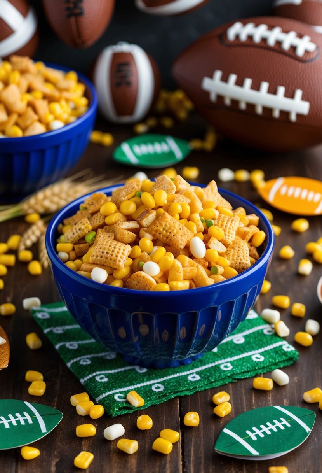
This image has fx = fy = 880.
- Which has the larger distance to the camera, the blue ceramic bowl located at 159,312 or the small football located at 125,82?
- That would be the small football.
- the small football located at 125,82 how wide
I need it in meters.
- Around 0.067 metres across.
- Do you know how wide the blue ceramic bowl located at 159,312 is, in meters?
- Something like 0.116 metres.
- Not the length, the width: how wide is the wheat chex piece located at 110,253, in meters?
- Probably around 0.023 metres.
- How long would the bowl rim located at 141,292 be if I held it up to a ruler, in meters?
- It's 0.139 metres long.
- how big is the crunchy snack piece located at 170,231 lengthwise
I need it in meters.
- Estimated 0.025 metres.
